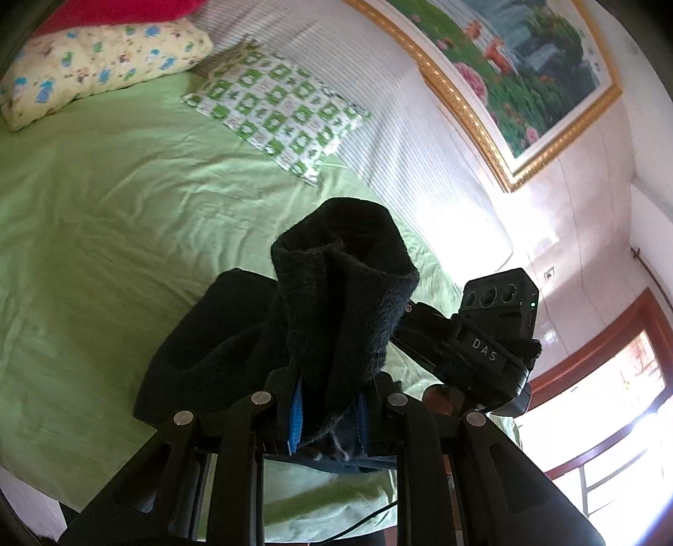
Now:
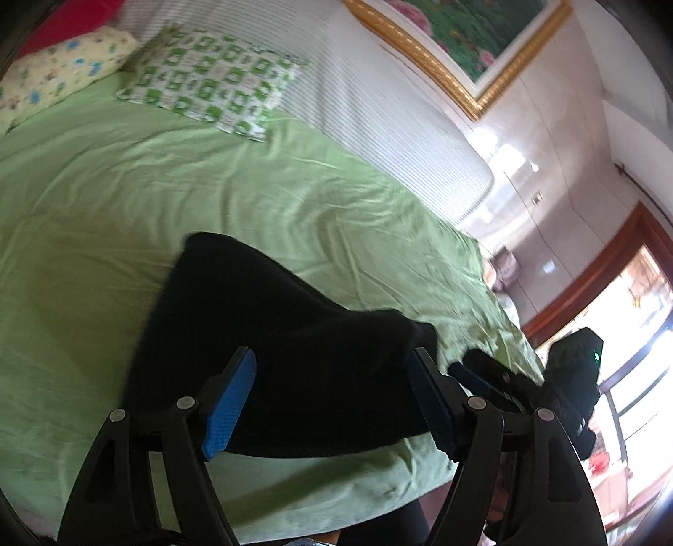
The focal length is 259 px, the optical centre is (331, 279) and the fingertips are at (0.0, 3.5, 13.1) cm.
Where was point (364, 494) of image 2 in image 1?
[352, 516]
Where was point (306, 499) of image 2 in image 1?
[311, 513]
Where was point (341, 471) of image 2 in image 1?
[340, 494]
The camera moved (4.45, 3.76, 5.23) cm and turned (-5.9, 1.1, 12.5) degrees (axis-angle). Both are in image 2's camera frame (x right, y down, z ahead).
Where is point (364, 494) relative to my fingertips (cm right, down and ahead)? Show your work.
In image 1: (352, 516)
Lens distortion: too large to triangulate
Depth ≈ 16.8 cm
Right of the camera ≈ 3.0 cm
Down from the camera ≈ 19.0 cm
From the fingertips = (right, down, depth) - fingertips = (3.0, 19.0, 16.8) - (0.0, 3.5, 13.1) = (3.0, 15.5, 3.7) cm
Would closing now pinch that exact spot? no
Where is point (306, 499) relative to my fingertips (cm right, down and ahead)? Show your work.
In image 1: (311, 513)
Lens distortion: too large to triangulate
Depth ≈ 14.8 cm
Right of the camera ≈ -1.9 cm
Down from the camera ≈ 17.4 cm
From the fingertips = (right, down, depth) - fingertips = (-1.9, 17.4, 14.8) - (0.0, 3.5, 13.1) = (-1.9, 13.9, 1.7) cm
Would closing now pinch that exact spot? no
